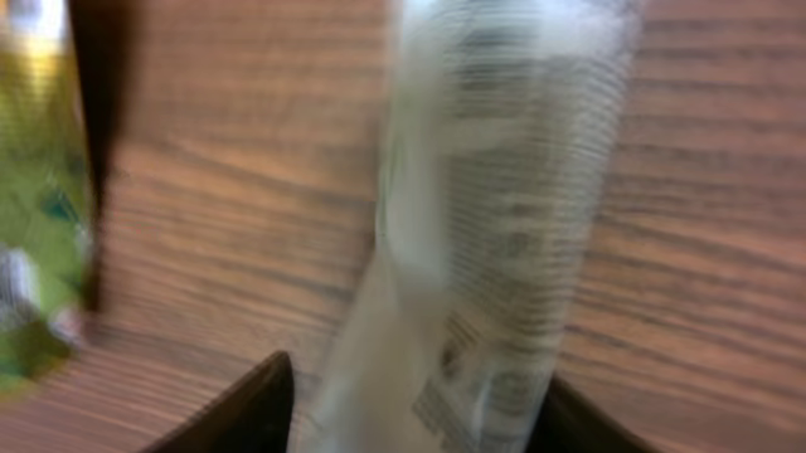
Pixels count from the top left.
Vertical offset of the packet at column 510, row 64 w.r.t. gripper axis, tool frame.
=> 6.5 cm up
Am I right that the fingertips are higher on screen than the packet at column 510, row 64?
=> No
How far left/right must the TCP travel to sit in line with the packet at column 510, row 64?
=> 2.9 cm to the right
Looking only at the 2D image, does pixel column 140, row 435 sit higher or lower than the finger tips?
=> Lower
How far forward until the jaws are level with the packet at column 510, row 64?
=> Approximately 4.4 cm
